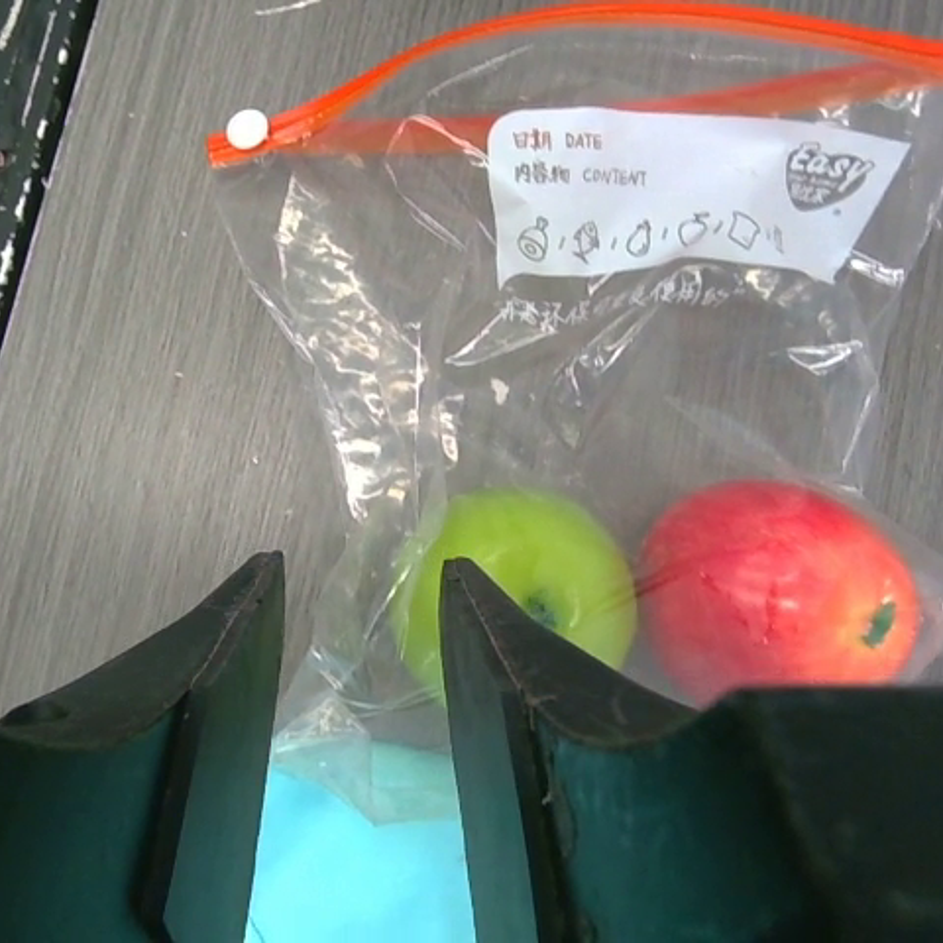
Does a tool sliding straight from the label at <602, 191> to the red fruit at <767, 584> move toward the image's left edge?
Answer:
No.
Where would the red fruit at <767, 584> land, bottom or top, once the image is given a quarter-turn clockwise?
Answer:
Bottom.
